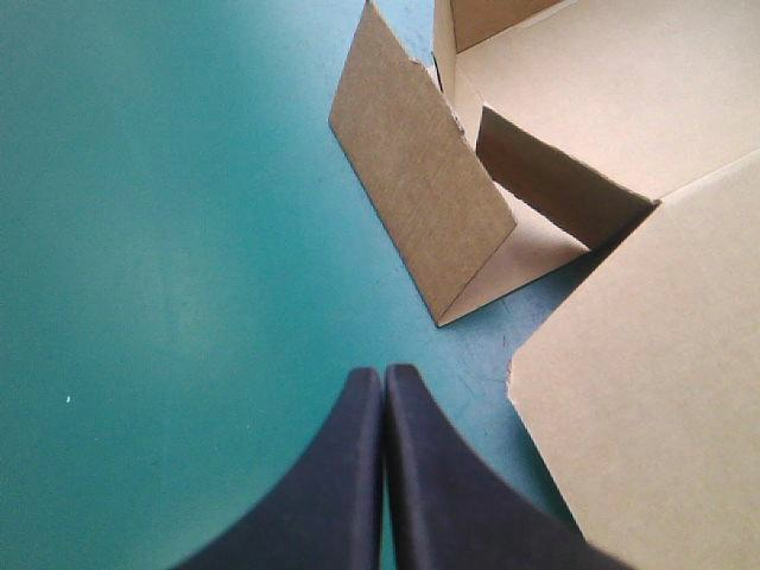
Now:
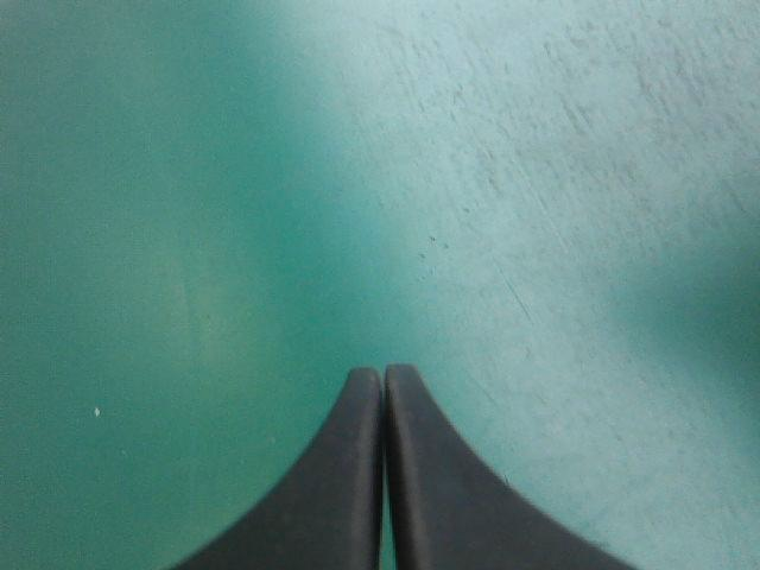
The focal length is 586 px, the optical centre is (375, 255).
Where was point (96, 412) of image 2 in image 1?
[67, 401]
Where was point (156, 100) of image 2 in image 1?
[132, 85]
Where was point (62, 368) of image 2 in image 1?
[32, 356]
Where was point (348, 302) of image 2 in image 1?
[326, 290]
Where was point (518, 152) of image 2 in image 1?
hidden
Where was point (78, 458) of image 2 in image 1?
[48, 447]
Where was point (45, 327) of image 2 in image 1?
[15, 314]
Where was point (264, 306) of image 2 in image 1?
[240, 295]
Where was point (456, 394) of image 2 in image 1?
[432, 383]
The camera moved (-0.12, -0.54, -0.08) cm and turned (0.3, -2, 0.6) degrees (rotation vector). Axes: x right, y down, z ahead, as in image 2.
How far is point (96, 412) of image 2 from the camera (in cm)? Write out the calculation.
In image 1: (67, 401)
Lens distortion: small
Corrected for the turn = (67, 401) rotated by (-0.3, 2, -0.6) degrees = (94, 405)
Shift in y = 405 − 412 = -7 px, too small to triangulate
Depth ≈ 39.2 cm
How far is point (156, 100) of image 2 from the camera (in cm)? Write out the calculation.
In image 1: (132, 85)
Lens distortion: small
Corrected for the turn = (132, 85) rotated by (-0.3, 2, -0.6) degrees = (154, 93)
Shift in y = 93 − 100 = -7 px, too small to triangulate
Depth ≈ 49.4 cm
